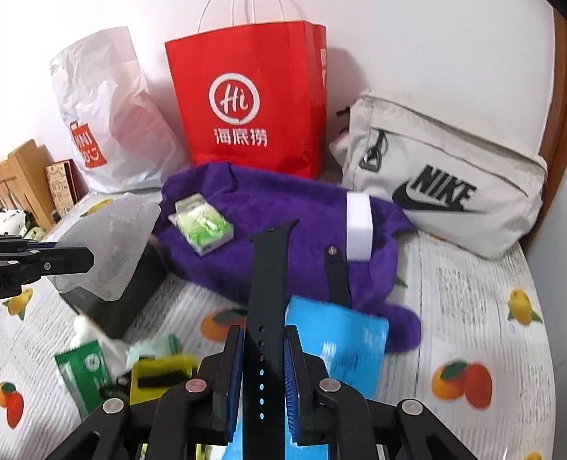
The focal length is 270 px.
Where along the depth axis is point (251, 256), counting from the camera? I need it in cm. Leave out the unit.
33.5
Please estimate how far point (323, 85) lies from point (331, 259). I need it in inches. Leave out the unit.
11.0
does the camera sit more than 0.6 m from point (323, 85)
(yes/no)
no
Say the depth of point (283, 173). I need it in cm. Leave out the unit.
42.1
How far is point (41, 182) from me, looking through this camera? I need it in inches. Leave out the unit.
26.7
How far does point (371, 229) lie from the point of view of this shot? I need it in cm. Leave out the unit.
29.0
